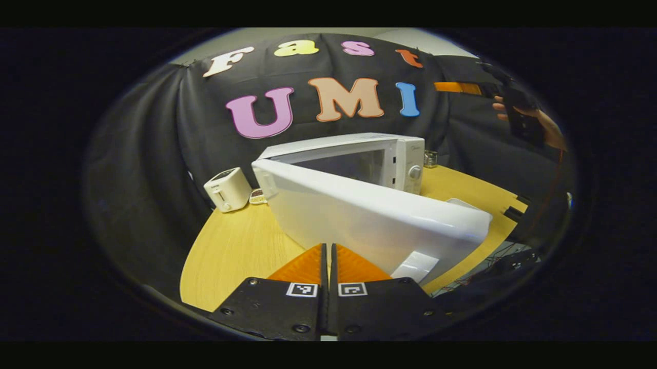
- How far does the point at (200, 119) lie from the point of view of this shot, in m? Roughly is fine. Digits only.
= 0.53
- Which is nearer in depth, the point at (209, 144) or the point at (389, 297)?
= point at (389, 297)
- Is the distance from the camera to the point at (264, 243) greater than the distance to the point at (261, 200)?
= no
